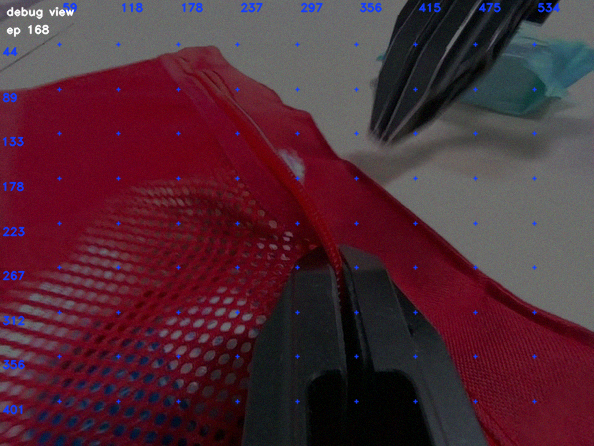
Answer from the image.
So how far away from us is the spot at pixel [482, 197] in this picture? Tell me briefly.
Estimated at 16.8cm.
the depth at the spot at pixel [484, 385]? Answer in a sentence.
Its depth is about 9.4cm.
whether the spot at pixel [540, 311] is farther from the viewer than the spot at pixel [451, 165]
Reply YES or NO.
NO
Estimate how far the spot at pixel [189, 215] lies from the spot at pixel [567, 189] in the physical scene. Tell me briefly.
Estimated: 16.5cm.
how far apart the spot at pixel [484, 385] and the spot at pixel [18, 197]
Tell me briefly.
approx 18.2cm
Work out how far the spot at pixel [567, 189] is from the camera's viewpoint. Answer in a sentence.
Its depth is about 16.3cm.
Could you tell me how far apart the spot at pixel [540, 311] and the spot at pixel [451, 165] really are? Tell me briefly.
9.2cm
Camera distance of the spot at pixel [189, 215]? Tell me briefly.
Approximately 14.1cm.
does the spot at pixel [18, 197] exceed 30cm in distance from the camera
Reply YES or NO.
NO
